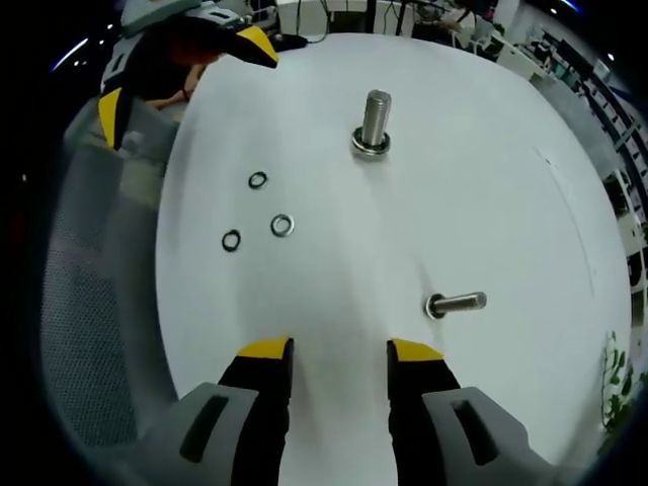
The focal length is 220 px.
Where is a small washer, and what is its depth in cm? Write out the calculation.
Position in the image: (281, 218)
Opposite edges: (274, 233), (291, 216)
Size in pixels = √((291 − 274)² + (233 − 216)²) = 24 px
Real size ≈ 1.9 cm
Distance = focal length × real size / size in pixels = 220 × 1.9 / 24 = 17.4 cm
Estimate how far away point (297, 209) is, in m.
0.171
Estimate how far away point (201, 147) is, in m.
0.200
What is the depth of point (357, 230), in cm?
16.5
